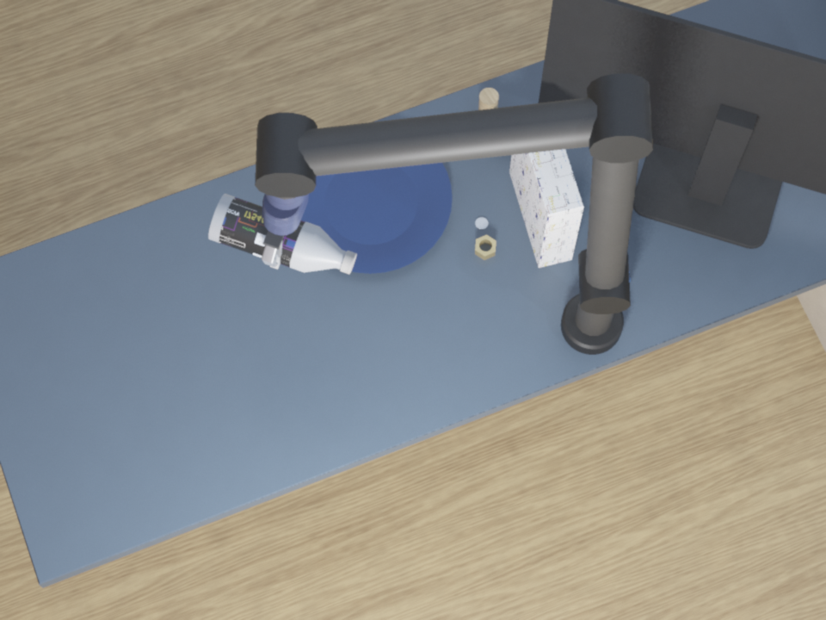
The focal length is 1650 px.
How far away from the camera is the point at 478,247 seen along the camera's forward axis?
8.516 ft

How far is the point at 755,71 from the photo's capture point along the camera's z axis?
7.471 ft

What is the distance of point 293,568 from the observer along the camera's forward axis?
10.759 ft

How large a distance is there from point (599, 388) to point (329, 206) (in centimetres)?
98.4

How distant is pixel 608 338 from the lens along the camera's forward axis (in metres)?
2.523

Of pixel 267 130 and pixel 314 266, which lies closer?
pixel 267 130

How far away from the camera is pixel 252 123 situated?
11.875 feet

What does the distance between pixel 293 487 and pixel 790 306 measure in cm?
140.2

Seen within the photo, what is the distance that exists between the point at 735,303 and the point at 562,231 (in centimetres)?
31.6

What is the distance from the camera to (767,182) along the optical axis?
8.659ft

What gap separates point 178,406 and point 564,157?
0.700 m

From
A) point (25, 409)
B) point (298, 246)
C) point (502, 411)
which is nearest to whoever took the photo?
point (298, 246)

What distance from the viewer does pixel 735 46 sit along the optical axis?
2.236 m

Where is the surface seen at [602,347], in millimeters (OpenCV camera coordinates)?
(291, 57, 2522)

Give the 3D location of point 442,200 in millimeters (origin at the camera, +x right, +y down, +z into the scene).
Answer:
(47, -175, 2626)

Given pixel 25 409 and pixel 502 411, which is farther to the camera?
pixel 502 411

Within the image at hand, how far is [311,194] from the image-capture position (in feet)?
8.650
